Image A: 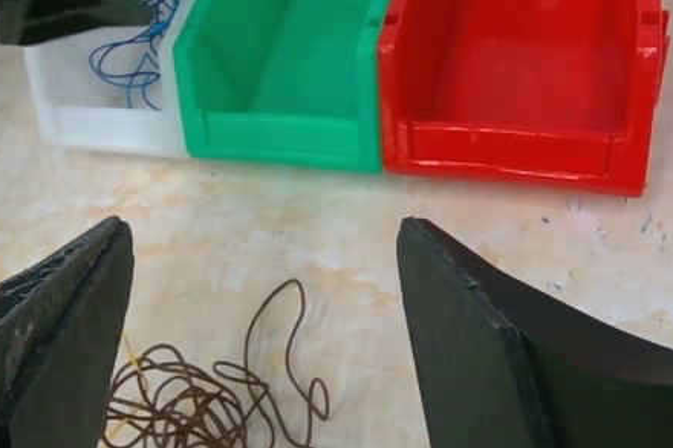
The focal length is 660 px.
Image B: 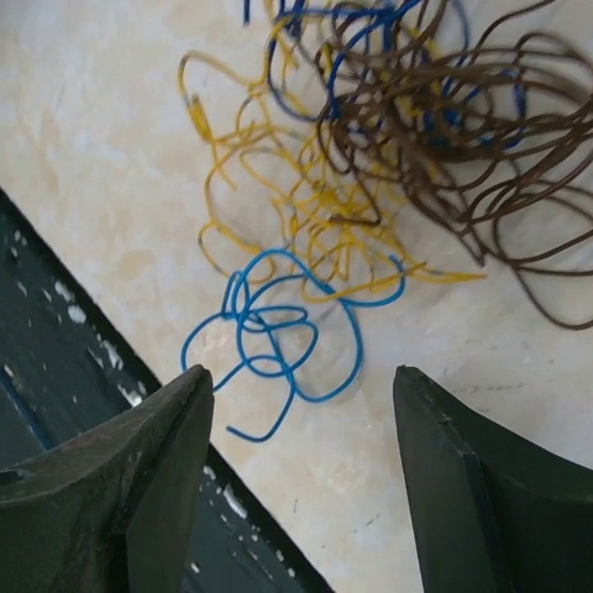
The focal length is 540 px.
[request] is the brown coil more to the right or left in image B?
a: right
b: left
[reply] a: right
